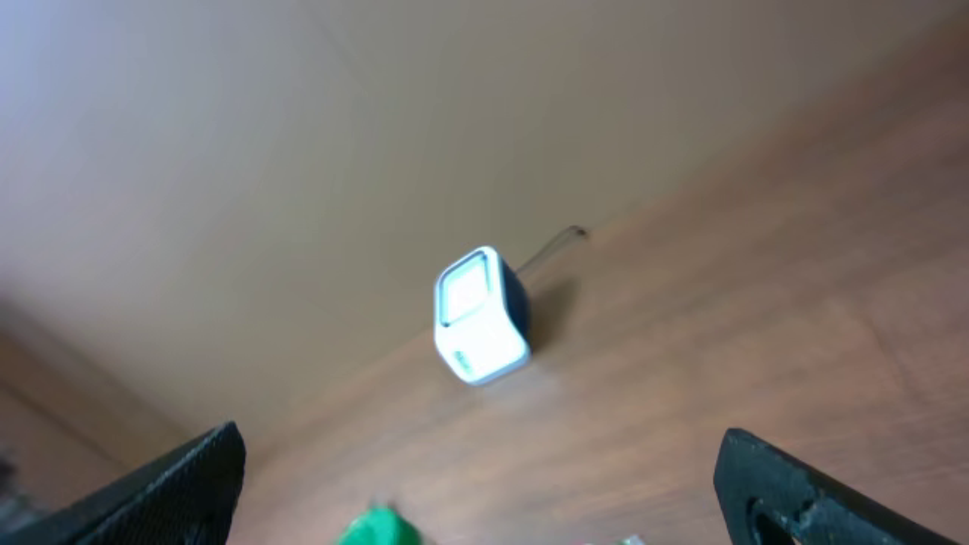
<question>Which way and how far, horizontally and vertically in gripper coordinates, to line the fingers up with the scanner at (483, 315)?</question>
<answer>0.1 cm to the right / 17.7 cm down</answer>
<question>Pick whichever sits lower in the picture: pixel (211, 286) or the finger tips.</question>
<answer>the finger tips</answer>
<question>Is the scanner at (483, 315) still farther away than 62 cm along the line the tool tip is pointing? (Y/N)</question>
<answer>N</answer>
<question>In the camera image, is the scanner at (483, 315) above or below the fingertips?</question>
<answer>above</answer>
